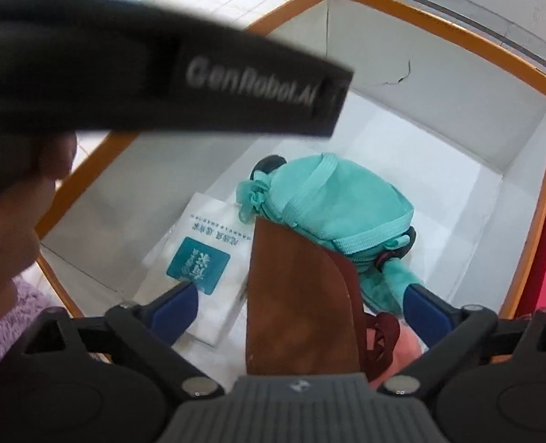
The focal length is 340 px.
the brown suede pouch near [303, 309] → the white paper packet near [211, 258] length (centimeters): 8
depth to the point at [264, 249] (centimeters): 21
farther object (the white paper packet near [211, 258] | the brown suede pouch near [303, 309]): white paper packet
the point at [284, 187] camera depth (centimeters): 22
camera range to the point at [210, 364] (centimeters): 21
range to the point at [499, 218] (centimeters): 20
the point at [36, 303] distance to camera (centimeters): 23
